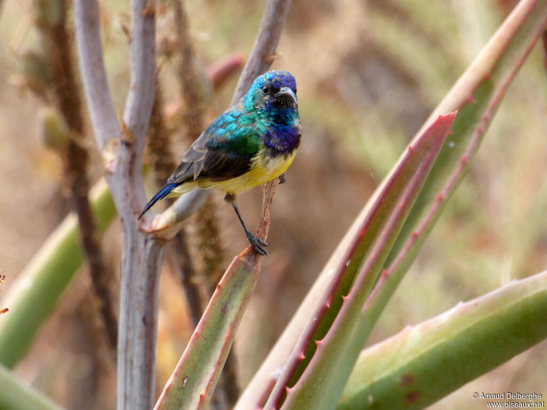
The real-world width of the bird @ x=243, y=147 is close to 4 centimetres.
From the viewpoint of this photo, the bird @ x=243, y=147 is 39 centimetres away.
